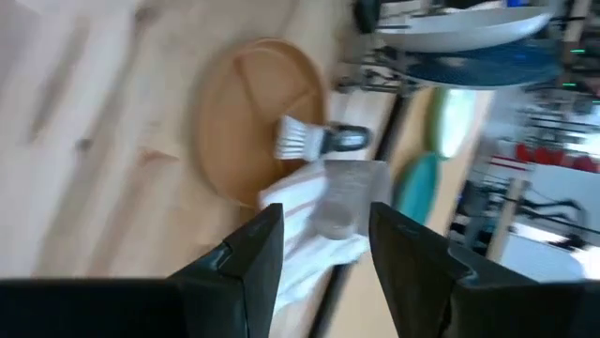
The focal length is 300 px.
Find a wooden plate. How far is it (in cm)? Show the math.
Location: (265, 84)
Opposite edges: (219, 192), (294, 46)
Apparent span = sqrt((294 - 219)^2 + (192 - 46)^2) = 164 px
True span ≈ 18.1 cm
Depth = focal length * true span / apparent span = 300 * 18.1 / 164 = 33.1 cm
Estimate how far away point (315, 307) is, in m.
0.548
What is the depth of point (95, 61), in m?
0.216
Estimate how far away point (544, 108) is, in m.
4.301
